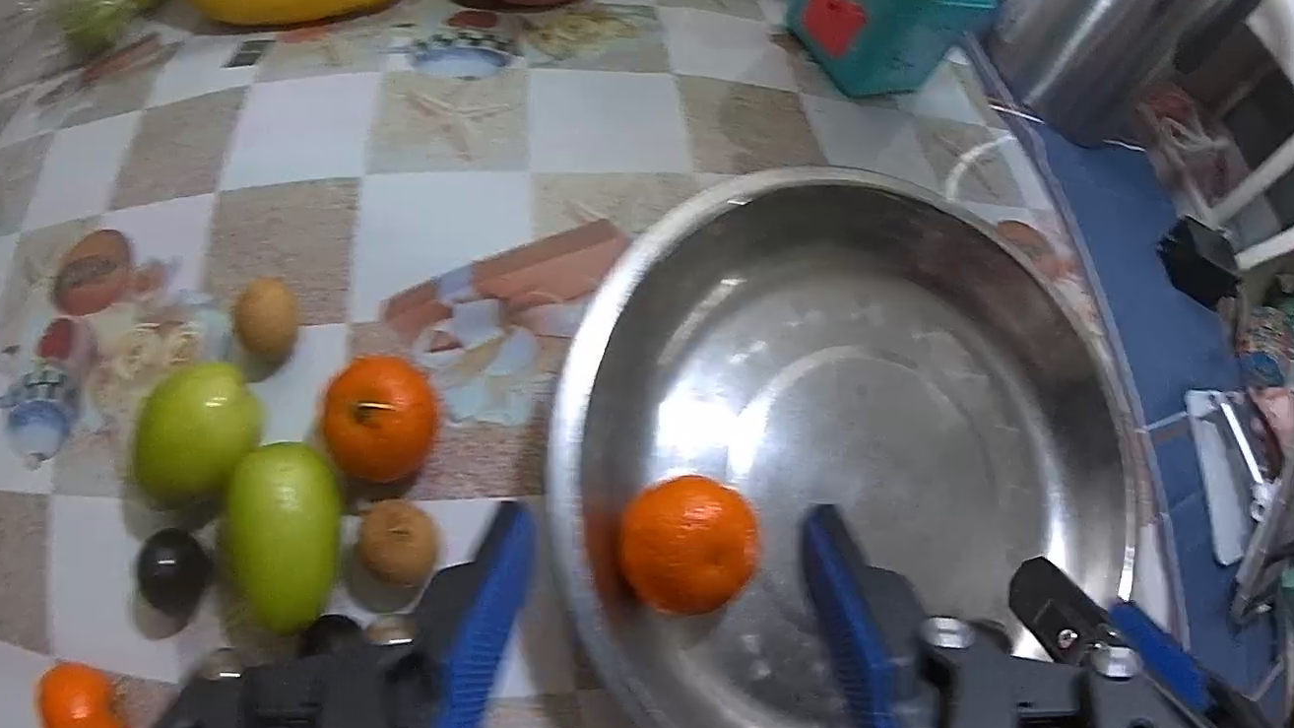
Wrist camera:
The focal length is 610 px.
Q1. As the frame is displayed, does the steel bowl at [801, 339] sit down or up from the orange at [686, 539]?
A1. up

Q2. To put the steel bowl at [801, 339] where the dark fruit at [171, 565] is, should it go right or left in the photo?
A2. left

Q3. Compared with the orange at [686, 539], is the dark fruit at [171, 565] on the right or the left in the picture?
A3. left

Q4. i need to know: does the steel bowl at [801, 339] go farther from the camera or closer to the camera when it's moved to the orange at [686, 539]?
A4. closer

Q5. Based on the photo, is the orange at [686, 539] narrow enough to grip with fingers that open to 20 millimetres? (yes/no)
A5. no

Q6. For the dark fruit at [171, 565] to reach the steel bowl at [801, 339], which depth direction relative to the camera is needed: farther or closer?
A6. farther

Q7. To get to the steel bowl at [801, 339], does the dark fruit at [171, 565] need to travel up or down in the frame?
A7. up

